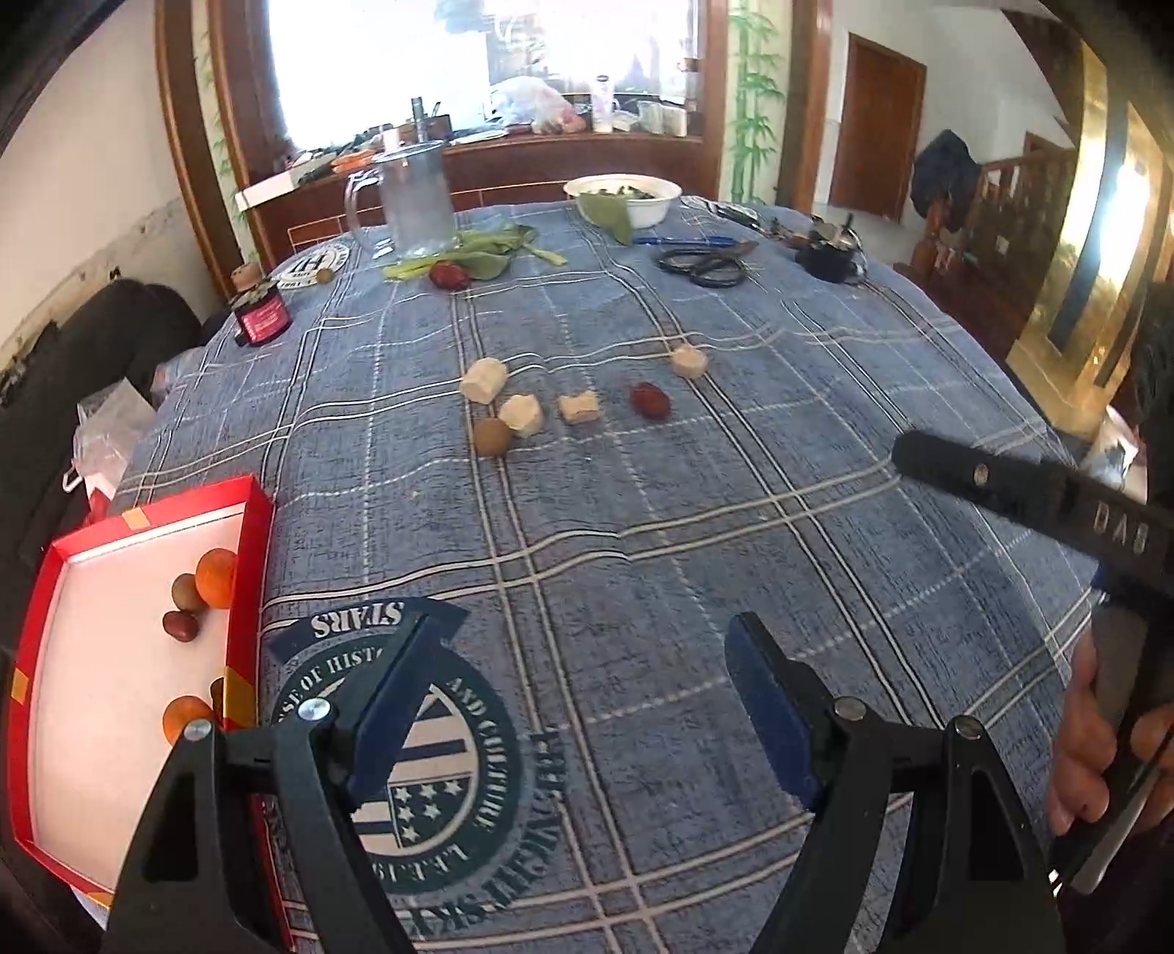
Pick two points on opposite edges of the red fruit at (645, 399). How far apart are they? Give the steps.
True span: about 2.9 cm
Opposite edges: (629, 391), (671, 412)
Span in pixels = sqrt((671 - 629)^2 + (412 - 391)^2) = 47 px
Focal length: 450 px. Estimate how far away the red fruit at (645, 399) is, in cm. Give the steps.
Depth = focal length * true span / span in pixels = 450 * 2.9 / 47 = 27.8 cm
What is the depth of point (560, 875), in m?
0.125
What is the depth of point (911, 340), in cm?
35.1
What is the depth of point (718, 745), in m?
0.155
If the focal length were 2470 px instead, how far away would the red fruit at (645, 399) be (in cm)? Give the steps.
Depth = focal length * true span / span in pixels = 2470 * 2.9 / 47 = 152.4 cm
